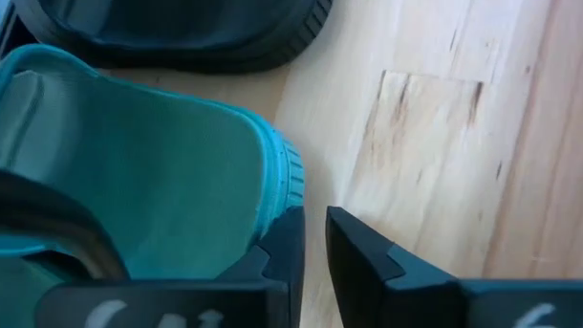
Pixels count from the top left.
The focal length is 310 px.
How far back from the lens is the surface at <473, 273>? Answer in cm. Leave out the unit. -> 11.1
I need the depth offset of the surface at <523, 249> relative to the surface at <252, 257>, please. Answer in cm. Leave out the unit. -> 3.9
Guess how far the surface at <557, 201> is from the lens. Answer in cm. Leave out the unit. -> 10.6
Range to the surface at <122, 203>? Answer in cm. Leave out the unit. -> 13.8
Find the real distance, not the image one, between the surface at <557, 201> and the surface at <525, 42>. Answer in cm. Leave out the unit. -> 6.2
